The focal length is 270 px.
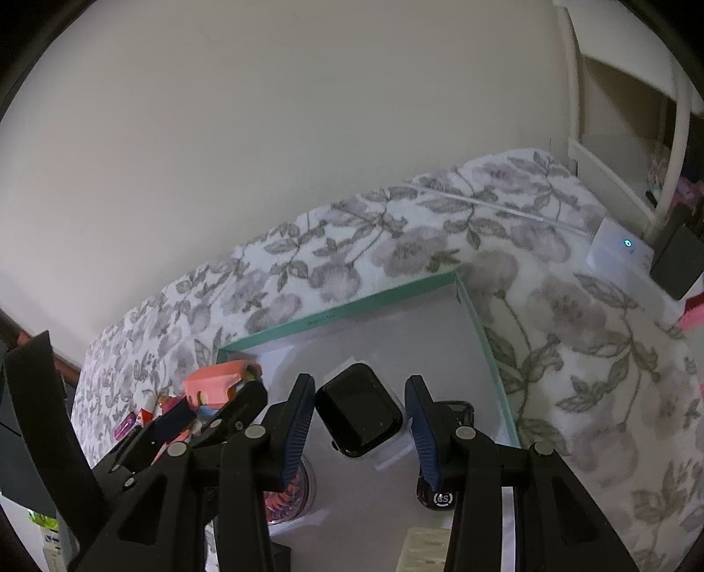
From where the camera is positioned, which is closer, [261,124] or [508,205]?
[508,205]

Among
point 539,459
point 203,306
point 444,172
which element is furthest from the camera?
point 203,306

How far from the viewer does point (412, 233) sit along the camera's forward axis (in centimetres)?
27.3

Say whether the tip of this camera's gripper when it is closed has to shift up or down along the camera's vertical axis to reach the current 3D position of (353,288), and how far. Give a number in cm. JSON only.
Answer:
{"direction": "up", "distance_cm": 5.7}

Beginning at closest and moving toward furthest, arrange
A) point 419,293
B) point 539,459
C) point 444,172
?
point 539,459, point 419,293, point 444,172

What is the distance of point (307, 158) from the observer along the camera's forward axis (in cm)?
31.7

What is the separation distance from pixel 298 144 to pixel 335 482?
37.2 centimetres

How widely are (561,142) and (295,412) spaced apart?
19.75 inches

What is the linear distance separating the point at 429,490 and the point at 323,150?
37.3 cm

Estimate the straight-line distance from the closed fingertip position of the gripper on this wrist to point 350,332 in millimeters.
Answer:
106

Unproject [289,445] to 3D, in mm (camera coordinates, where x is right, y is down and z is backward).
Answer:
(-21, 43, -77)

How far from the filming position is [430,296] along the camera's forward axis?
215mm

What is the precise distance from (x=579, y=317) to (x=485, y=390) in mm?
103

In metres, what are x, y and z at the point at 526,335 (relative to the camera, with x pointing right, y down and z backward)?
(0.130, 0.020, -0.178)

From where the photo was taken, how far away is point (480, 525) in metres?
0.041

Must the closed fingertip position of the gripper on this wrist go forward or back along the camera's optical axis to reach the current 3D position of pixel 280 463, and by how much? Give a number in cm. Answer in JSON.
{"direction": "back", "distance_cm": 6.2}

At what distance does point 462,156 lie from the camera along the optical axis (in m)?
0.315

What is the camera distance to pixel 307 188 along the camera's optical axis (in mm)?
349

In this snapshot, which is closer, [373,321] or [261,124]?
[373,321]

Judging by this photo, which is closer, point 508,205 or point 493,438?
point 493,438

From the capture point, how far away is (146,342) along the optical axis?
38.0 centimetres

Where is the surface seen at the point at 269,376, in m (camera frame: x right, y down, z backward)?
(-0.082, 0.063, -0.241)

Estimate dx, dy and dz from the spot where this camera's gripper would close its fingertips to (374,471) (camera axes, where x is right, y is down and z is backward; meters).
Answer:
(0.011, 0.078, -0.038)

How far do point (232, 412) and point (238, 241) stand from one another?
34.5cm

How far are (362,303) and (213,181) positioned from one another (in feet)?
0.989

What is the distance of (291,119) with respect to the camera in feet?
0.894

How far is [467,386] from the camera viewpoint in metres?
0.176
